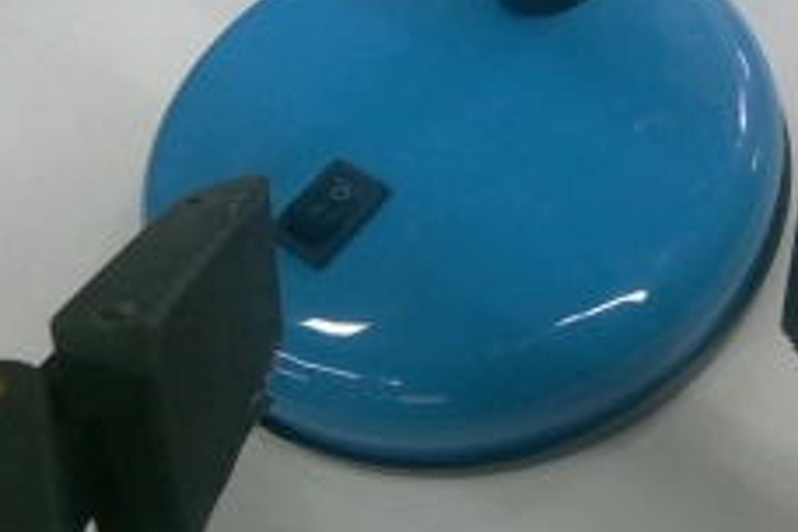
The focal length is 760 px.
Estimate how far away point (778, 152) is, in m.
0.149
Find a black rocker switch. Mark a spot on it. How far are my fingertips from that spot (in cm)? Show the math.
Where the fingertips would meet: at (538, 274), depth ~ 11.2 cm
Black rocker switch: at (330, 211), depth ~ 14.7 cm
Ahead = object depth - fingertip depth = 14.7 - 11.2 = 3.5 cm
Right of the fingertips ~ -3.7 cm
Down from the fingertips ~ -1.0 cm
Total distance = sqrt(ahead**2 + right**2 + down**2) = sqrt(3.5**2 + (-3.7)**2 + (-1.0)**2) = 5.2 cm
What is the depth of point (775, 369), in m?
0.141
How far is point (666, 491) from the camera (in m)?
0.133
